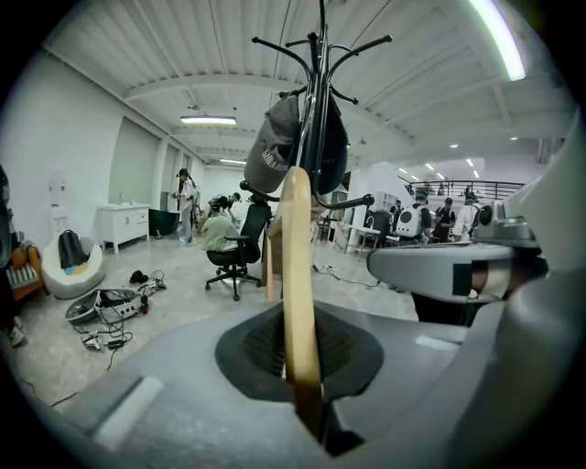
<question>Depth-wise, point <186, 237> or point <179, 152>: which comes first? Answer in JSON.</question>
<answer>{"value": "point <186, 237>"}</answer>
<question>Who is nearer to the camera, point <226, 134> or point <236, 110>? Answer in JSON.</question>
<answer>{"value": "point <236, 110>"}</answer>
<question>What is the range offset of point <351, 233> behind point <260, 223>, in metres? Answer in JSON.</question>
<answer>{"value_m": 2.30}</answer>
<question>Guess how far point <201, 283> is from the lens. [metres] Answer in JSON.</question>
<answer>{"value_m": 1.52}</answer>
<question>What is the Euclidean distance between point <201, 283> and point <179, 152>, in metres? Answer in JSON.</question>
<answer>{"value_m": 4.72}</answer>
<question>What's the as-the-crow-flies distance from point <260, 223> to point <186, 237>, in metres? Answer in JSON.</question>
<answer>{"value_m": 2.52}</answer>
